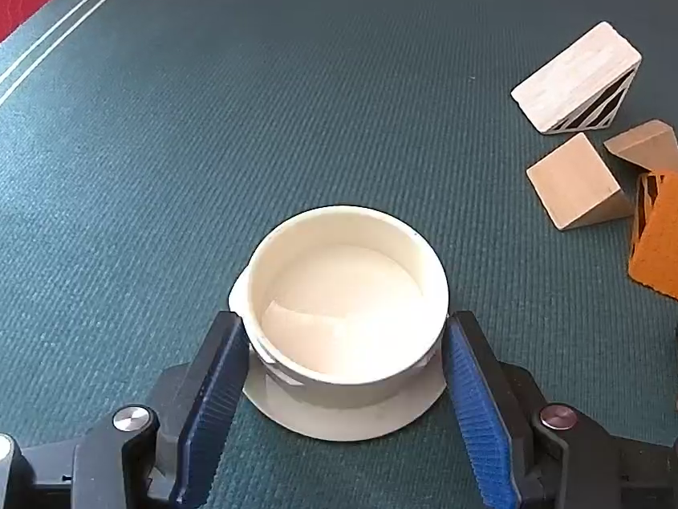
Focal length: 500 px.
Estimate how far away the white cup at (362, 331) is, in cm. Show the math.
True span: about 5.0 cm
Opposite edges: (240, 277), (430, 362)
Span in the image = sqrt((430 - 240)^2 + (362 - 277)^2) = 208 px
Distance = focal length * true span / span in the image = 500 * 5.0 / 208 = 12.0 cm
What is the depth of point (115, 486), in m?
0.058
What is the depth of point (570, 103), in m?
0.194
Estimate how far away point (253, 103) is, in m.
0.203
